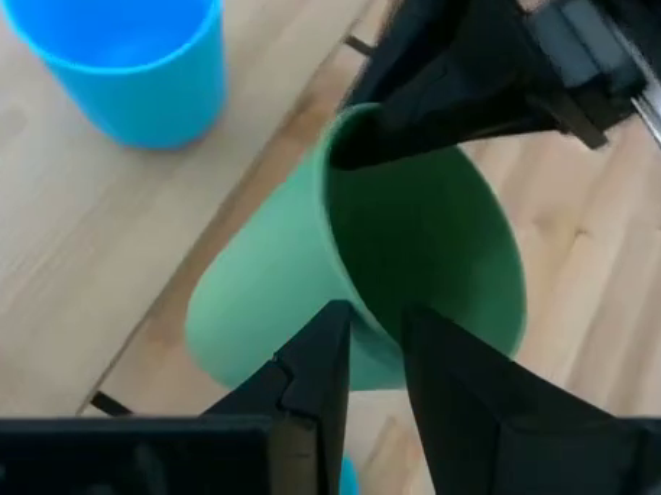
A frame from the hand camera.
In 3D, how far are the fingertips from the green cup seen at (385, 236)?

8.3cm

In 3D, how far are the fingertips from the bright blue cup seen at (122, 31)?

24.7cm

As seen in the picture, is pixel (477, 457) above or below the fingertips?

below

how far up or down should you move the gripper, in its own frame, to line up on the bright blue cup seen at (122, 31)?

up: 7.7cm

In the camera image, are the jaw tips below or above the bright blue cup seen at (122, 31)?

below

